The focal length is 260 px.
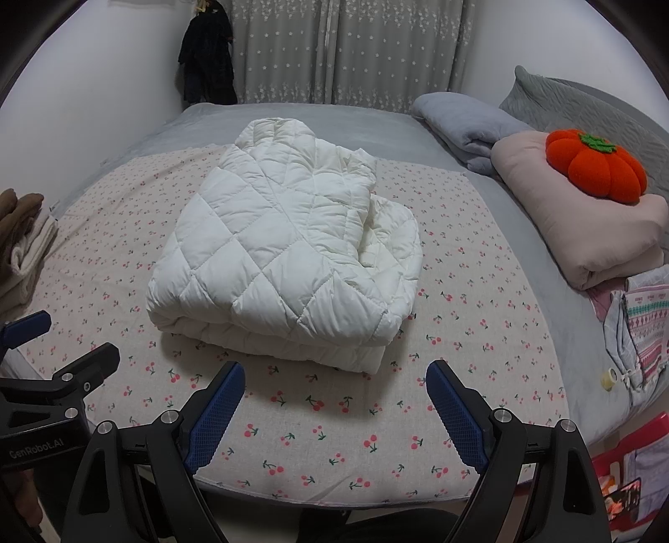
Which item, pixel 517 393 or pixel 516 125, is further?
pixel 516 125

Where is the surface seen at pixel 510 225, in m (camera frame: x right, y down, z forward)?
(0.424, -0.164, 0.512)

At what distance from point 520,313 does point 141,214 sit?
0.730 m

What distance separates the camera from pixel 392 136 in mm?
913

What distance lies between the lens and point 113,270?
313 mm

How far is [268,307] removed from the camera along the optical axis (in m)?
0.172

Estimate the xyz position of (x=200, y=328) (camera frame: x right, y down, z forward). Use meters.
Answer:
(-0.130, 0.034, 0.223)

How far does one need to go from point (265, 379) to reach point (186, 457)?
18.2 cm

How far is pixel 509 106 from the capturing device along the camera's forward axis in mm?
1110

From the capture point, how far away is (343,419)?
0.726 feet

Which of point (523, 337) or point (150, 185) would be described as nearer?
point (523, 337)

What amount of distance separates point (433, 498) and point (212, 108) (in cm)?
181.7

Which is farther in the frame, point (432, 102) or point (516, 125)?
point (432, 102)

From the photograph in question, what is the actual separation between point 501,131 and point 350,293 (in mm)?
1043

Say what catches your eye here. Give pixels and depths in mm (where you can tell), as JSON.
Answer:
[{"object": "white quilted puffer coat", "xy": [288, 250], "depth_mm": 189}, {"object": "orange pumpkin cushion", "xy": [596, 165]}, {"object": "grey rolled blanket", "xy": [464, 121], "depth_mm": 753}, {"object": "pink folded blanket", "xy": [585, 225]}]

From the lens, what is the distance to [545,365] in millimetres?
264

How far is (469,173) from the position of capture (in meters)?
0.717

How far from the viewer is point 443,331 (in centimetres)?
29.3
